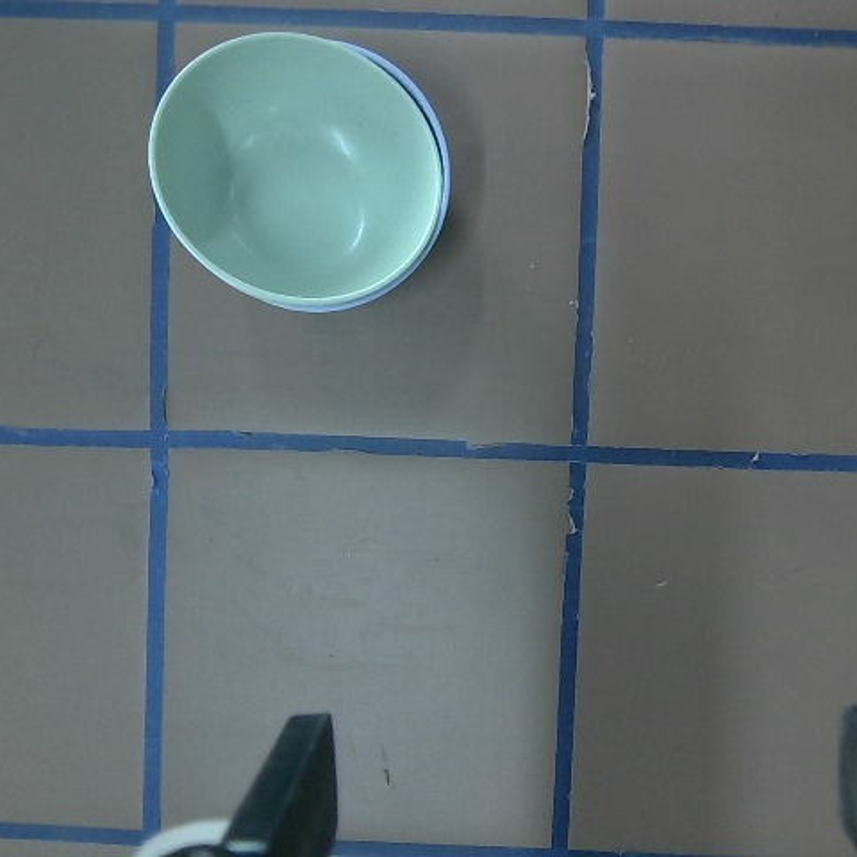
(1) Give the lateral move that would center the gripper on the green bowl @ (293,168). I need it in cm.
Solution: left: 13.9
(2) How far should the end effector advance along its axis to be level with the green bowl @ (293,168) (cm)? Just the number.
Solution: 31.8
